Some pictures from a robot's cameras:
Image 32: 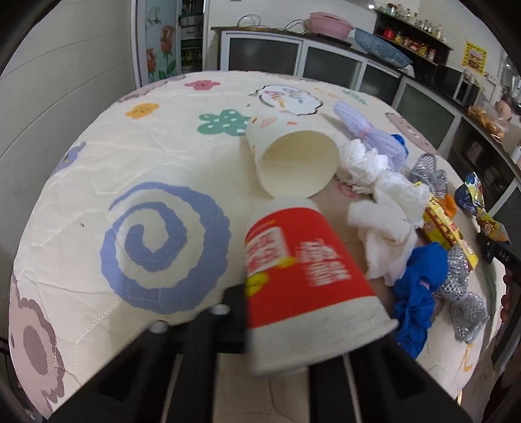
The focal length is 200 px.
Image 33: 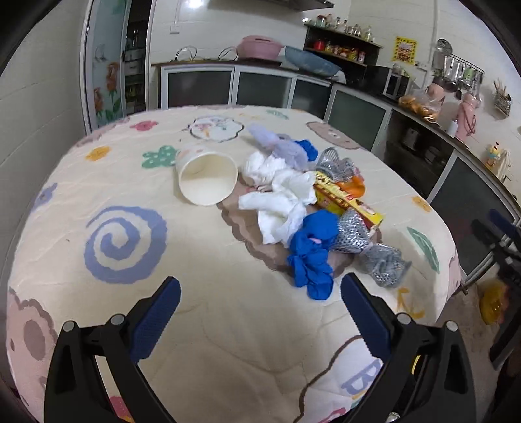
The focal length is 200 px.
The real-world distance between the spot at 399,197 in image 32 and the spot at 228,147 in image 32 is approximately 18.6 cm.
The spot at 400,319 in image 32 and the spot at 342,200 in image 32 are 12.5 cm apart.
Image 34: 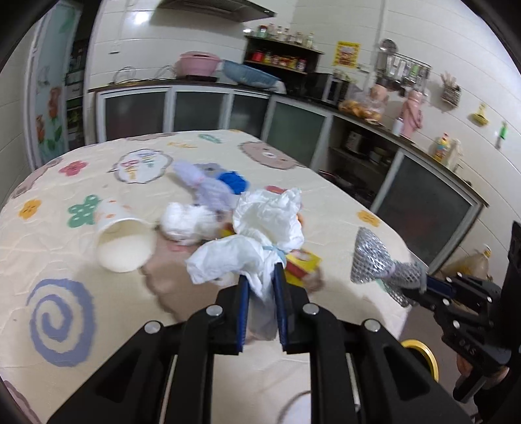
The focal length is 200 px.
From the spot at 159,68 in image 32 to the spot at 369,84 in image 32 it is 195.6 cm.
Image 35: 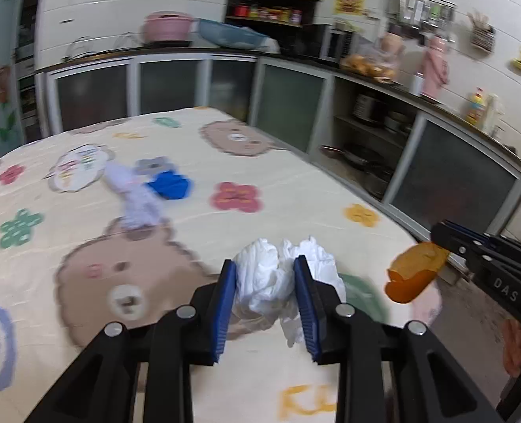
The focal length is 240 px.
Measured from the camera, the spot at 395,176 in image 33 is 45.0 cm away.
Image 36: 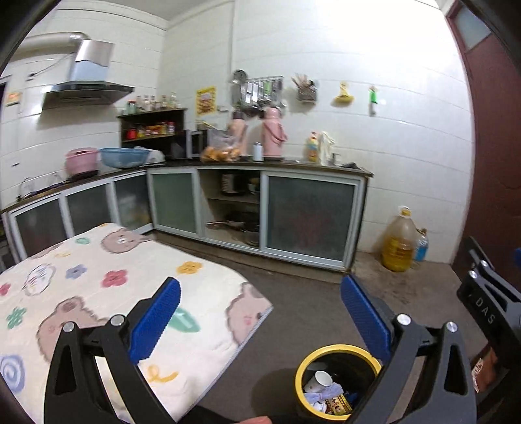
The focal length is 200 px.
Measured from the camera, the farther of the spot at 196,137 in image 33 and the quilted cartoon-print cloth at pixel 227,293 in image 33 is the spot at 196,137 in image 33.
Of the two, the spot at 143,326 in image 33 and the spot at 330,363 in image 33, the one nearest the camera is the spot at 143,326 in image 33.
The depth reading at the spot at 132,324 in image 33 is 6.2 cm.
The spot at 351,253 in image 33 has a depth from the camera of 21.7 cm.
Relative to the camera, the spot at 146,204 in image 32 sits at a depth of 15.3 cm.
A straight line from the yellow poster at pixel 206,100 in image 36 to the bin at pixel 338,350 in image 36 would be 226.9 cm long.
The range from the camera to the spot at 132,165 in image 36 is 146.4 cm.
